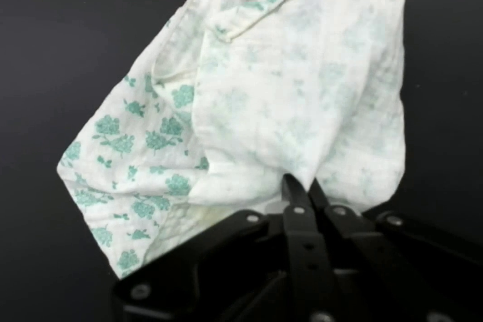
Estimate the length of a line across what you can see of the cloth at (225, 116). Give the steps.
True size ≈ 20.6 cm
Endpoints: (59, 162), (402, 68)
Size in the image = sqrt((402 - 59)^2 + (162 - 68)^2) = 356 px
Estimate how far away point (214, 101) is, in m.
0.177
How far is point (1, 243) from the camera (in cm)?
24.8
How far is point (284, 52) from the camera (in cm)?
17.3
